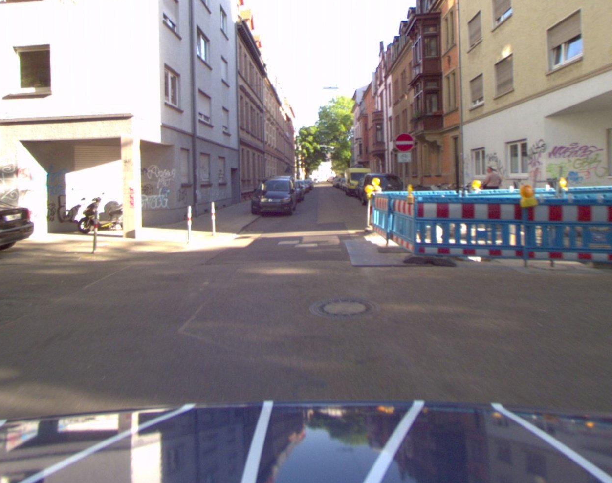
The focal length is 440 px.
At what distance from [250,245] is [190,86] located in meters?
8.50

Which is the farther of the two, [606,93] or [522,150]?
[522,150]

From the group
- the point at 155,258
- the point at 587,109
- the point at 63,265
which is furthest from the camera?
the point at 587,109

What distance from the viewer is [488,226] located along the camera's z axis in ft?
24.5

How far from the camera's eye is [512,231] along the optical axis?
24.3 feet

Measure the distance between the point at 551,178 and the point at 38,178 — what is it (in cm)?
1540

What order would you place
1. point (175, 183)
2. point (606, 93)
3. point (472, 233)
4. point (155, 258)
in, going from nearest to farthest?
point (472, 233) < point (155, 258) < point (606, 93) < point (175, 183)

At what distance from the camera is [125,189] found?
1415 centimetres

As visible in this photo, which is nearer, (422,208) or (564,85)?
(422,208)

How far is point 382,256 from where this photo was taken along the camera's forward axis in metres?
10.2

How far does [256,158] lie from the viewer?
34.5m

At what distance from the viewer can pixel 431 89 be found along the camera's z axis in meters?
26.9

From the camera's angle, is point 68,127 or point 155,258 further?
point 68,127

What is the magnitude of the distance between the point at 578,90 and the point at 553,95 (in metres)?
1.40

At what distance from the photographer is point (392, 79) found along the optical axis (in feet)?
139

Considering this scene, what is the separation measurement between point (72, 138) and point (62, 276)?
5.26 meters

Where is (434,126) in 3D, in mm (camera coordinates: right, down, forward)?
(7125, -6616, 25283)

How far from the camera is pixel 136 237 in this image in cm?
1206

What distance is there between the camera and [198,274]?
795cm

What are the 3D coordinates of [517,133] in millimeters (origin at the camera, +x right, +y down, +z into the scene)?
(7434, -3911, 16186)

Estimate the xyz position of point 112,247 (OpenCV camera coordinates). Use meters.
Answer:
(-5.12, 0.15, 11.34)

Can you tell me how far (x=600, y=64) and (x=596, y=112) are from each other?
1214mm

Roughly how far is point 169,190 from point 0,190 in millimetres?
5076
